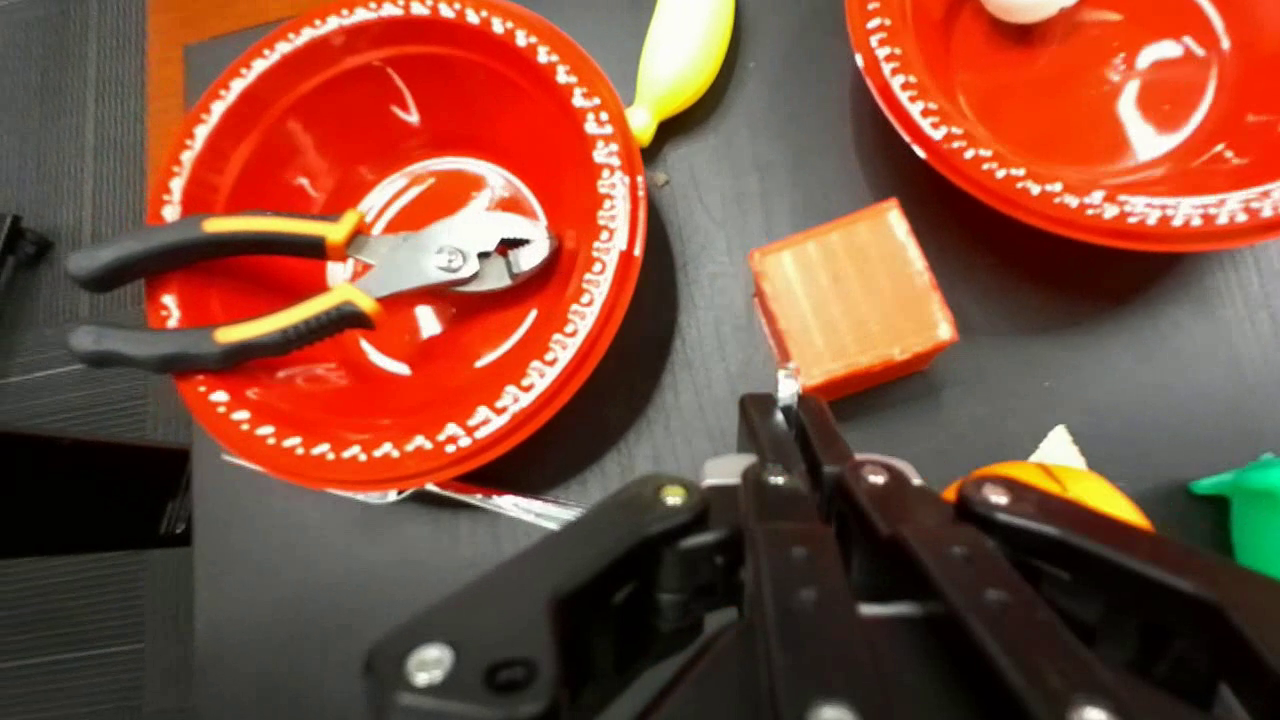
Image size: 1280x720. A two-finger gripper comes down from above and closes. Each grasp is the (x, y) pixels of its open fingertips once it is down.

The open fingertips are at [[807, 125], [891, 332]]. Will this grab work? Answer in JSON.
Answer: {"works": false, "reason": "finger_hits_object"}

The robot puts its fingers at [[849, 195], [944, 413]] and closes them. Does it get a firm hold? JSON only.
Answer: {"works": true}

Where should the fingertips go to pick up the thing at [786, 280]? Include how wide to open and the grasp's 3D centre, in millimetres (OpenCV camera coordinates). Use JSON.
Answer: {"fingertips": [[730, 339], [951, 295]], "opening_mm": 74, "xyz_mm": [65, -15, 247]}

